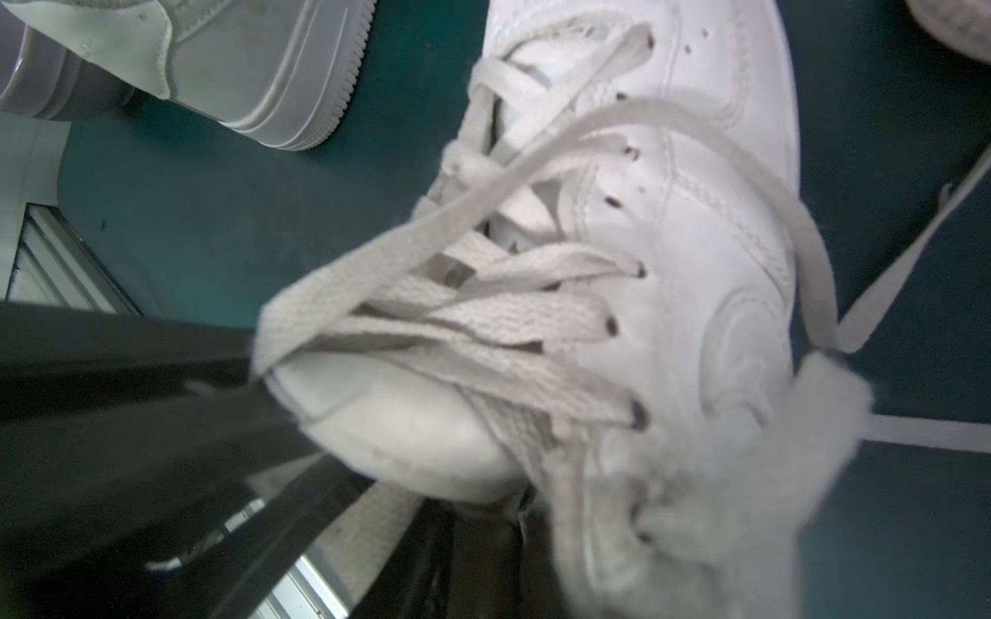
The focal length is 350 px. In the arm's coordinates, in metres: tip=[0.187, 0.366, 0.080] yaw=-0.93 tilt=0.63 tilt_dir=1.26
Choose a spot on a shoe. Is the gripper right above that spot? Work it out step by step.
Shoe: at (259, 63)
Where the gripper would land: (561, 431)
Gap right in the image ≈ -0.127 m
Gap up in the image ≈ 0.158 m
Image right, in the arm's axes = (cos(yaw), sin(yaw)) = (cos(-0.93), sin(-0.93)) = (0.598, -0.802)
Image up, in the arm's axes = (-sin(yaw), cos(yaw)) = (0.802, 0.598)
Move = gap right · image right + gap up · image up = -0.127 · (0.598, -0.802) + 0.158 · (0.802, 0.598) = (0.051, 0.196) m
Goal = tip + move = (0.187, 0.366) + (0.051, 0.196) = (0.238, 0.562) m
Length of the move = √(0.051² + 0.196²) = 0.203 m
Lined up (within 0.02 m)? 0.203 ≥ 0.02, so no
